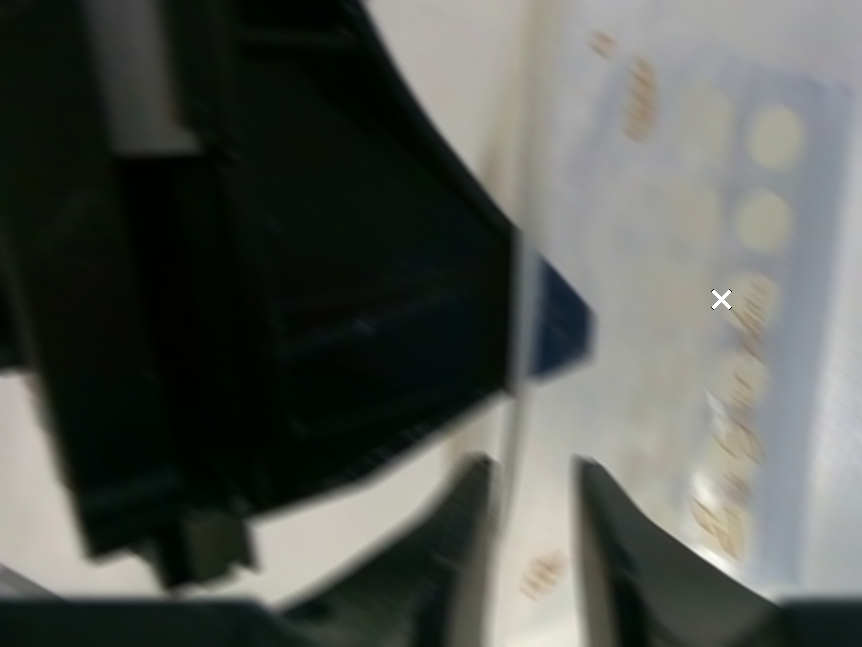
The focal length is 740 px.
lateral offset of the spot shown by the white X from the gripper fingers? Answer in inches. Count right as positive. 2.5
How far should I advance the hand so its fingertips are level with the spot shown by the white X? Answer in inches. 4.0
